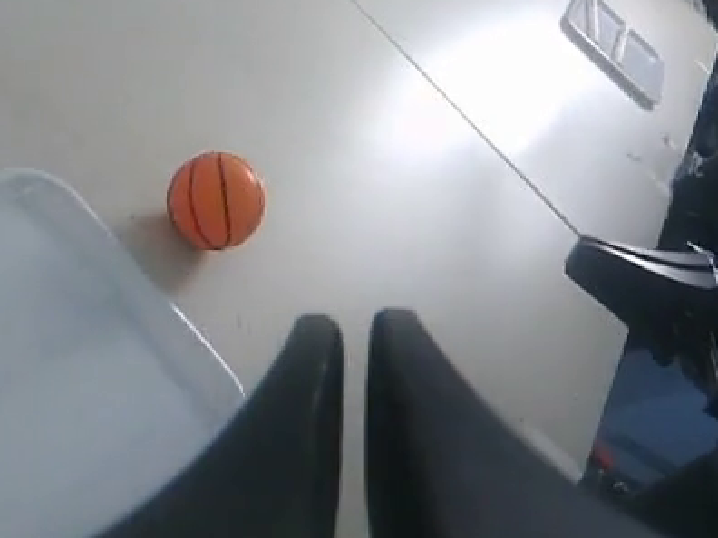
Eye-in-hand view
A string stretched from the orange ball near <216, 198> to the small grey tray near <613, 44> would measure 98.3 cm.
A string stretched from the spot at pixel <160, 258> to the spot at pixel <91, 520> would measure 16.1 cm.
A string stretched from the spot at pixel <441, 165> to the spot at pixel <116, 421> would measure 42.5 cm.
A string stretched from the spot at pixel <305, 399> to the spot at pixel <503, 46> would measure 101.7 cm.
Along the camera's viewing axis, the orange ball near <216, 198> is 51.4 cm out.
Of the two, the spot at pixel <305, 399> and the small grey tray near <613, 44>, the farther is the small grey tray near <613, 44>.
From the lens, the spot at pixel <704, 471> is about 55.5 cm away.
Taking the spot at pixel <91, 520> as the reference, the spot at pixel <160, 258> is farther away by 11.1 cm.
